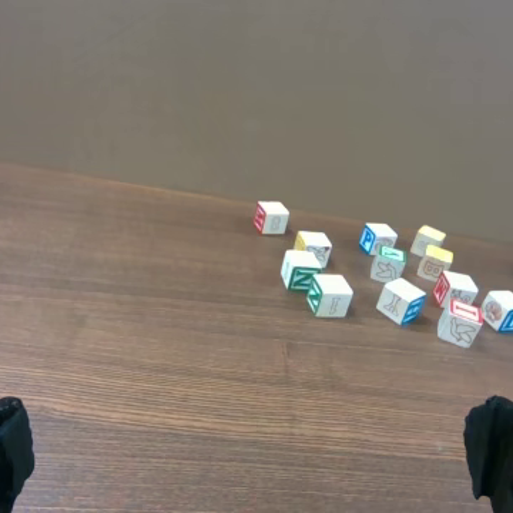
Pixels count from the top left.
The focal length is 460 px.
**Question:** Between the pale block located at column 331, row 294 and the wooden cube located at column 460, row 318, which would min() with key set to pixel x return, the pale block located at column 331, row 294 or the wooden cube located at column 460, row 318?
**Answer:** The pale block.

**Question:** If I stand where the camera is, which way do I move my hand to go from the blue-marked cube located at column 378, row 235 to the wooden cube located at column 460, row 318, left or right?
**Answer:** Right.

